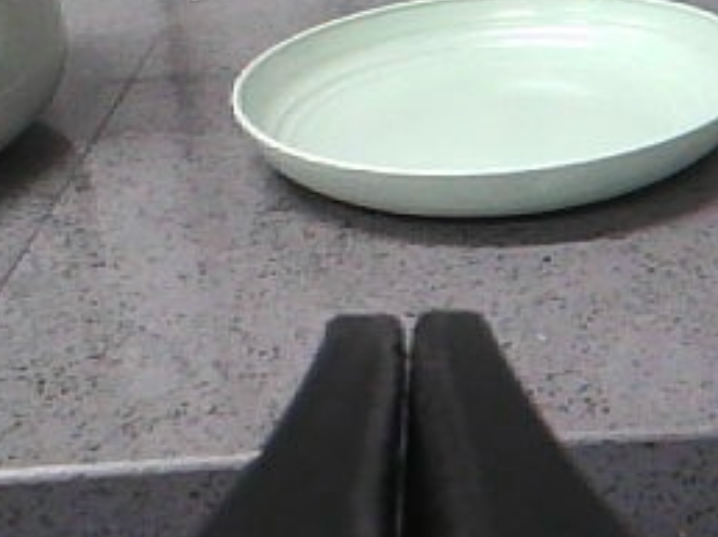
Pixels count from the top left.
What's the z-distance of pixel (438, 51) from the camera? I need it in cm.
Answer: 58.6 cm or so.
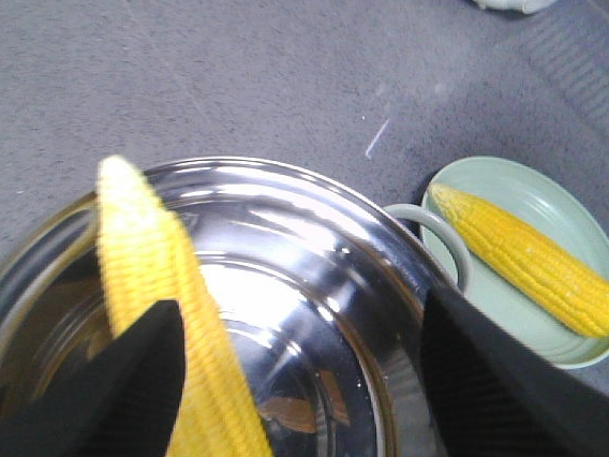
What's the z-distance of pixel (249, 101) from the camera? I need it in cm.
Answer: 48.7 cm or so.
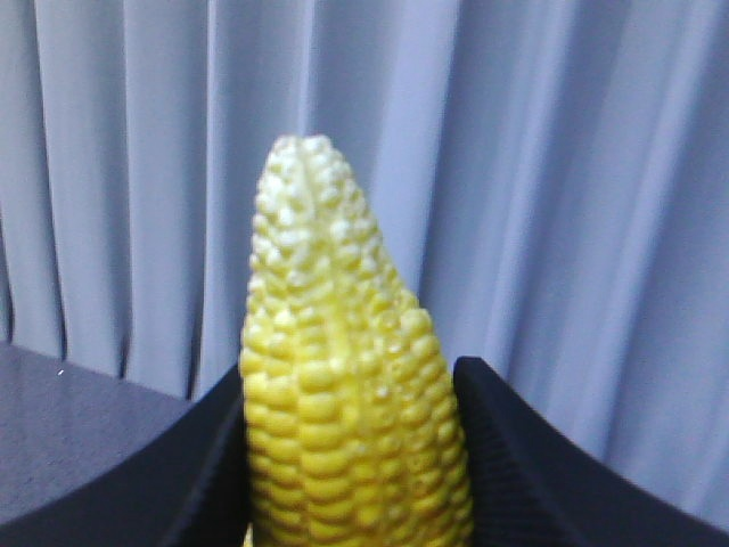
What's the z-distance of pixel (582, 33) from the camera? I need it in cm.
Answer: 55.4 cm or so.
